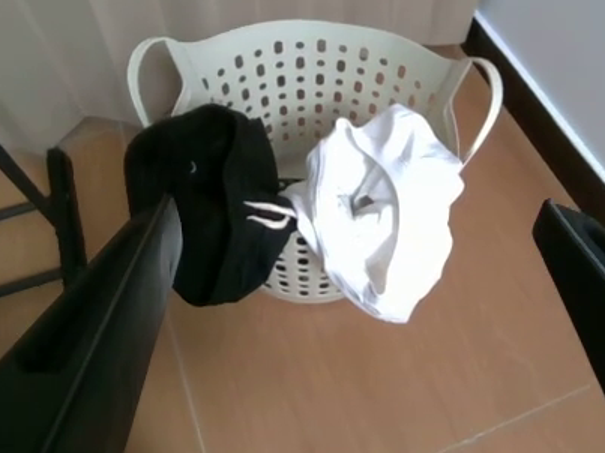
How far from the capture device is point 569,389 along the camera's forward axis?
0.786 metres

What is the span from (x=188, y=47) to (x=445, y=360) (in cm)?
63.2

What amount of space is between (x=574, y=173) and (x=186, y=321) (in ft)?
2.592

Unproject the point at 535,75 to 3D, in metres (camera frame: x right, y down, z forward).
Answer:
(0.479, -0.309, 0.991)

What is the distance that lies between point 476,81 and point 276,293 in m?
0.675

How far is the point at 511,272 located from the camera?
2.925 feet

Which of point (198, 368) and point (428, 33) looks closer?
point (198, 368)

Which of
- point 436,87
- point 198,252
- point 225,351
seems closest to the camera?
point 198,252

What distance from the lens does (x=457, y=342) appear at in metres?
0.827

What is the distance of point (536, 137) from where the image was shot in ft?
3.343

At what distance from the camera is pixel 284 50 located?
791 millimetres

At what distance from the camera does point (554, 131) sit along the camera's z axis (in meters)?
0.967

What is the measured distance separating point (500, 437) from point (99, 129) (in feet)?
3.196

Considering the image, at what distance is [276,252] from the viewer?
0.558m

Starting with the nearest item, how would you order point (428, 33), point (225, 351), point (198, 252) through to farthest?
point (198, 252) < point (225, 351) < point (428, 33)

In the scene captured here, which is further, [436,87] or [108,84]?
[108,84]

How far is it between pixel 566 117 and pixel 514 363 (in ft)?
1.612

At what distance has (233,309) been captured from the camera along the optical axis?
861 mm

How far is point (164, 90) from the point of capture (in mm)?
1020

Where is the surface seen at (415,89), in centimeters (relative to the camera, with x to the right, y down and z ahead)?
(17.5, -21.1, 75.7)

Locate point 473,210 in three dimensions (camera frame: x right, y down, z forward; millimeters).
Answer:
(341, -30, 960)

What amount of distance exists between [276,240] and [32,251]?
60.5cm
